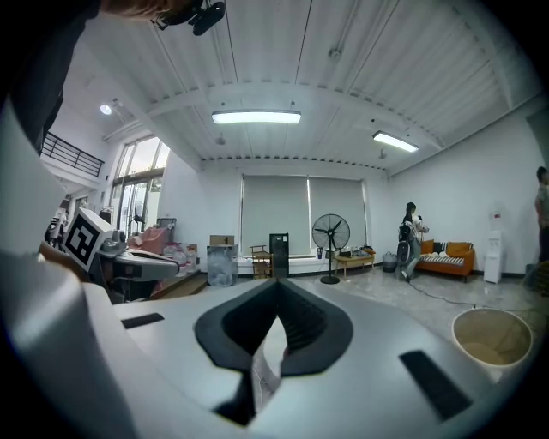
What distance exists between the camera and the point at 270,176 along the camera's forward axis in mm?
3425

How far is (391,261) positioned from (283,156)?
373.4 centimetres

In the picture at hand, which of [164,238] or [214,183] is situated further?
[214,183]

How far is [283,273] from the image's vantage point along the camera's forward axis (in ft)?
8.256

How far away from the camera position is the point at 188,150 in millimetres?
2380

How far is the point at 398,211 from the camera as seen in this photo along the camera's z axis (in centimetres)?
309.9

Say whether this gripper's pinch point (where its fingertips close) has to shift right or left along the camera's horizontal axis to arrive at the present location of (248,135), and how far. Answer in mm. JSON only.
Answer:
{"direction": "left", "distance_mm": 587}

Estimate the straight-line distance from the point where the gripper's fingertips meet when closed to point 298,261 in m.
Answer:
3.107

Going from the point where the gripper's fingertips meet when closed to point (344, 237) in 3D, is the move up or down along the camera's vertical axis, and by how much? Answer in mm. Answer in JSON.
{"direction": "down", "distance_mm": 364}

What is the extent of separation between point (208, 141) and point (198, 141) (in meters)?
0.235

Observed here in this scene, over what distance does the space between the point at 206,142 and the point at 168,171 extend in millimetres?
1927

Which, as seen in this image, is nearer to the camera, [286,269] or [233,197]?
[286,269]

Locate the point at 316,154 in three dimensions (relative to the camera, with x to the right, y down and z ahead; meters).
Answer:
(0.928, -1.561, 2.966)

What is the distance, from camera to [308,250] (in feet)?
10.748

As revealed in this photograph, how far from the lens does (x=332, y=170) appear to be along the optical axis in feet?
10.811

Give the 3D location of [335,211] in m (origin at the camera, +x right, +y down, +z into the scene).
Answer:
(1.588, -0.170, 3.424)

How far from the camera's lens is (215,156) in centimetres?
291.9

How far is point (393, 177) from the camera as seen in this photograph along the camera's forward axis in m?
3.249

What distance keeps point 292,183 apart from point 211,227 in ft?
7.897

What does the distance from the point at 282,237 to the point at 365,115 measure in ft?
8.869

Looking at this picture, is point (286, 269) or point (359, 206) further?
point (359, 206)

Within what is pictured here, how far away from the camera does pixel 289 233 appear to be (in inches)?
129.45

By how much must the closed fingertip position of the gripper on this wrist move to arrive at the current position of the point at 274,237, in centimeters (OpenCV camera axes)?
(-8.7, 36.3, 248.9)

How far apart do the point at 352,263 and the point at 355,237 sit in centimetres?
112.2

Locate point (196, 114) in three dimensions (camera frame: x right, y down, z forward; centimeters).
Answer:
(-132.9, -167.5, 155.8)
